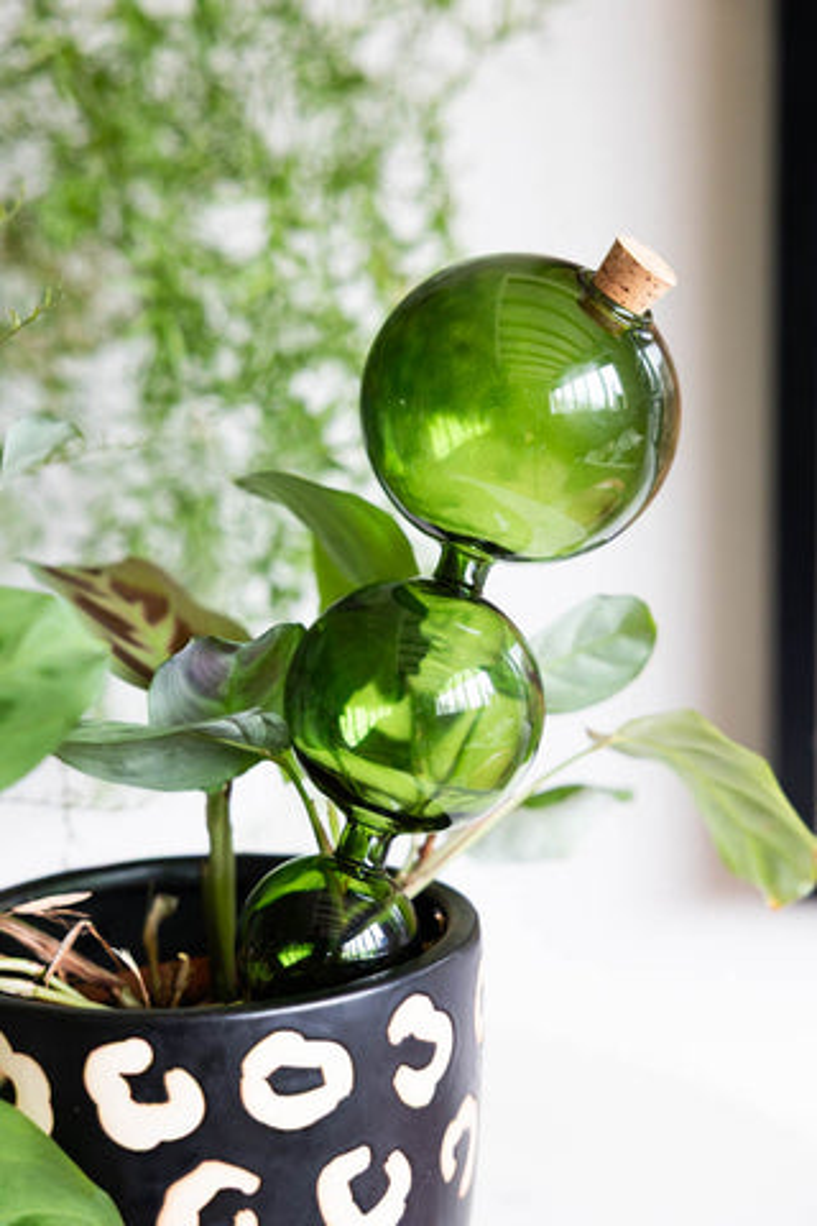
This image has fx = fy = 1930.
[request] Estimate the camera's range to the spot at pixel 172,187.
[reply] 765 millimetres.
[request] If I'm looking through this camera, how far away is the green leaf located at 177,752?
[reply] 486 millimetres.
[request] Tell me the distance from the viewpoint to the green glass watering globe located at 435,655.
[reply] 479 millimetres.
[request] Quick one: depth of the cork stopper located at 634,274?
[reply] 476 millimetres.
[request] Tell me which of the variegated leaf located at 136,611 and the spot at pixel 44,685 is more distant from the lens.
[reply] The variegated leaf located at 136,611.
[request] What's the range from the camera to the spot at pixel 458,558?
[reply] 510 millimetres.
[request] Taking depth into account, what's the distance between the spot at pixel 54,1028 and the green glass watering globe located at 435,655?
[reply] 129 millimetres.
